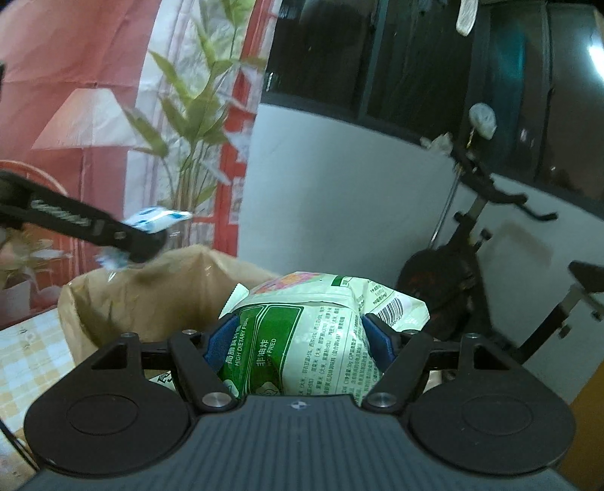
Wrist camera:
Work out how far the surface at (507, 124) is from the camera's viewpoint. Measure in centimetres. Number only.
118

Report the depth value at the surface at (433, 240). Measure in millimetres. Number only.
1452

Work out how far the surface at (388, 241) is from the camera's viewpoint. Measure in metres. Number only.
1.40

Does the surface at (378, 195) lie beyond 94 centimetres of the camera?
yes

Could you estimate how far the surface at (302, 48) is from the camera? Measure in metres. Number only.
1.09

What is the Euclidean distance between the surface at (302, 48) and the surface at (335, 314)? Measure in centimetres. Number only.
138

